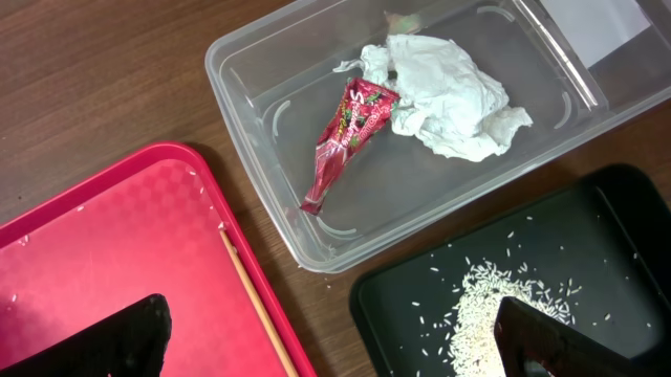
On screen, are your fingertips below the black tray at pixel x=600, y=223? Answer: Yes.
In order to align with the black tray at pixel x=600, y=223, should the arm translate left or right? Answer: Right.
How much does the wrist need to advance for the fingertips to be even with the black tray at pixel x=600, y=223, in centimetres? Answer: 19.9 cm.
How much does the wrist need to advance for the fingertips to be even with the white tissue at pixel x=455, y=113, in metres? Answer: 0.203 m.
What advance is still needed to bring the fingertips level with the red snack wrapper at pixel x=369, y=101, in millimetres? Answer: 250 mm.
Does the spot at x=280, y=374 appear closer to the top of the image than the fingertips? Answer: No.
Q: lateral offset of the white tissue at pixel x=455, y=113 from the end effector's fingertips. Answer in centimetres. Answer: Right 9.8 cm.
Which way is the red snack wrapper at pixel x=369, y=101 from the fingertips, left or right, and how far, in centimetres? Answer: Right 3.3 cm.
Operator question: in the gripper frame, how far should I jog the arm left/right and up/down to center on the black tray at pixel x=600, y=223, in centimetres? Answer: Right 24.6 cm / down 8.8 cm.
